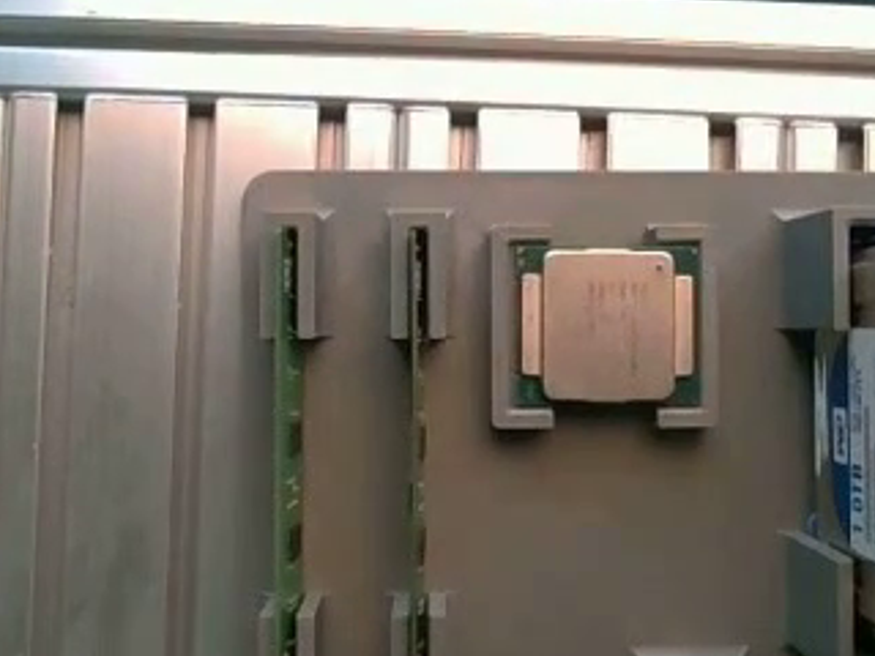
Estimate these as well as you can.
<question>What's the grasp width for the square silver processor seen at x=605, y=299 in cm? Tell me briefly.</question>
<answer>Close to 3.7cm.</answer>
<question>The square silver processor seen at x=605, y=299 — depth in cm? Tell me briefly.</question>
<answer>Maybe 30.6cm.</answer>
